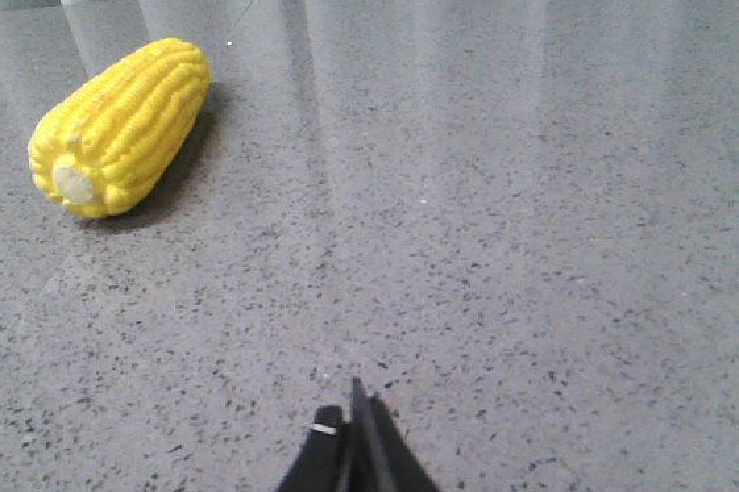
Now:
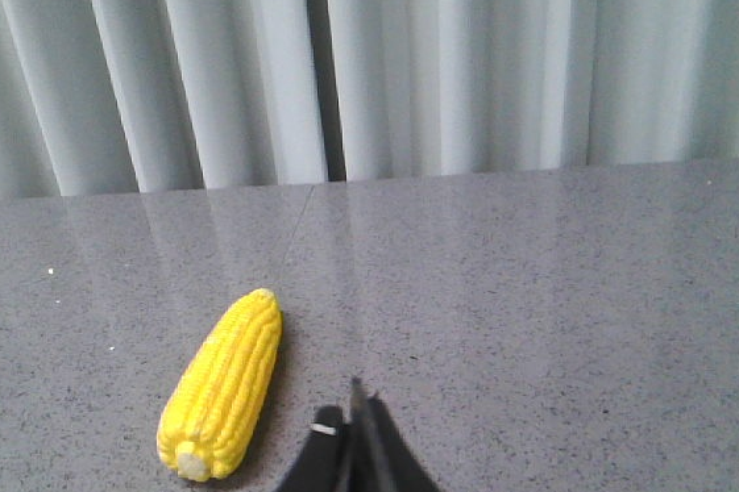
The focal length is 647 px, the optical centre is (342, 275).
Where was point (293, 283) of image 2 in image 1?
[231, 60]
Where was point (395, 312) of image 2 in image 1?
[352, 74]
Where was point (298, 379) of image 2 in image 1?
[229, 134]
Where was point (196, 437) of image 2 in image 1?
[76, 145]
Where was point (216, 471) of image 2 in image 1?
[110, 199]
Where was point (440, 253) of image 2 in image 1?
[408, 25]
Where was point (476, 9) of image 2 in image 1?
out of view
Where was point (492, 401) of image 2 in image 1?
[466, 136]
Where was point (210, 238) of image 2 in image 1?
[137, 32]
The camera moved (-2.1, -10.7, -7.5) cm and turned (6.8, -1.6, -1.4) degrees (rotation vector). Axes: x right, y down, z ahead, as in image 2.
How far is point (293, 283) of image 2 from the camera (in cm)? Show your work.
Match in image 1: (231, 60)
Lens distortion: small
With the camera's turn undone = (231, 60) rotated by (-6.8, 1.6, 1.4) degrees = (257, 141)
Shift in y = 141 − 283 = -142 px
Pixels from centre = 141 − 275 = -134 px
Depth = (focal length × move down − pixels from centre × move ahead) / shift = (647 × (-10.7) − (-134) × (-7.5)) / (-142) = (-6922.9 − 1005) / (-142) = -7927.9 / (-142) = 55.8 cm
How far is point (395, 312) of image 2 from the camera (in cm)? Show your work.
Match in image 1: (352, 74)
Lens distortion: small
With the camera's turn undone = (352, 74) rotated by (-6.8, 1.6, 1.4) degrees = (373, 156)
Shift in y = 156 − 312 = -156 px
Pixels from centre = 156 − 275 = -119 px
Depth = (focal length × move down − pixels from centre × move ahead) / shift = (647 × (-10.7) − (-119) × (-7.5)) / (-156) = (-6922.9 − 892.5) / (-156) = -7815.4 / (-156) = 50.1 cm
